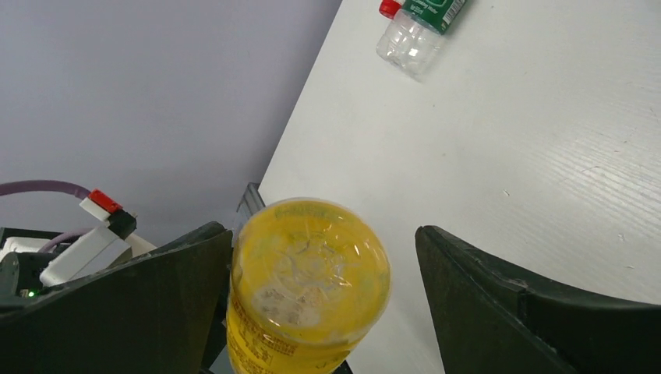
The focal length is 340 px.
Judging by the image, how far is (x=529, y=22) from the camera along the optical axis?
343mm

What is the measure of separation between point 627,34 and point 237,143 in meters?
0.674

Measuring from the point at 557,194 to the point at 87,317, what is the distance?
33.7 centimetres

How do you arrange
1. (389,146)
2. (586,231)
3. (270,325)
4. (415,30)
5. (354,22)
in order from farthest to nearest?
(354,22), (389,146), (415,30), (586,231), (270,325)

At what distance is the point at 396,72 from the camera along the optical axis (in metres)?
0.493

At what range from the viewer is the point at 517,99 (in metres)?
0.337

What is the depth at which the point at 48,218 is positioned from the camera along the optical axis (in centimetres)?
71.2

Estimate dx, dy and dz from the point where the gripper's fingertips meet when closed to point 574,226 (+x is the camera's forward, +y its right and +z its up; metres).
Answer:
(0.127, 0.207, -0.016)

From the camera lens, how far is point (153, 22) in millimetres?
581

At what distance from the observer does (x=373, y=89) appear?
1.727ft

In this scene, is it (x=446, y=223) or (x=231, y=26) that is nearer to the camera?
(x=446, y=223)

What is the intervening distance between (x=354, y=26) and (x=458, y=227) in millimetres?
424

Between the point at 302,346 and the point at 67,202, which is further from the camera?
the point at 67,202

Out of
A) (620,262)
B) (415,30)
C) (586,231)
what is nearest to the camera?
(620,262)

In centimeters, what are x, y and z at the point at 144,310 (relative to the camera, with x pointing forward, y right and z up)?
(8.0, -4.4, -3.0)

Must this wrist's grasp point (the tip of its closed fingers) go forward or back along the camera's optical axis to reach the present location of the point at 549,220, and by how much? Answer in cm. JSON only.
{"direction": "forward", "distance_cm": 14.3}

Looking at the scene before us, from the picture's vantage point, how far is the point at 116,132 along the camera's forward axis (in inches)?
25.98

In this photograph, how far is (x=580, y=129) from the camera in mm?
287

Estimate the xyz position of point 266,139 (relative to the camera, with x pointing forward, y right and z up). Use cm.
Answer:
(79.1, -14.5, 10.9)

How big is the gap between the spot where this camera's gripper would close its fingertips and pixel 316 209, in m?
0.008

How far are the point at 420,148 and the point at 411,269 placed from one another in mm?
151

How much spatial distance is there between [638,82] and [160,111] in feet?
2.329

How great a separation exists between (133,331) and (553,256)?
0.317 metres

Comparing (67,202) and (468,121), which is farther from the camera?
(67,202)

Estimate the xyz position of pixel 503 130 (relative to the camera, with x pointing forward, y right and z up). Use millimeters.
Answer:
(344, 180, 57)

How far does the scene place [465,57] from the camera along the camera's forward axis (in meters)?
0.399

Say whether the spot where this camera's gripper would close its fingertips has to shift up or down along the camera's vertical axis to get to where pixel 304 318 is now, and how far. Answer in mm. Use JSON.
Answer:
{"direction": "down", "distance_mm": 28}
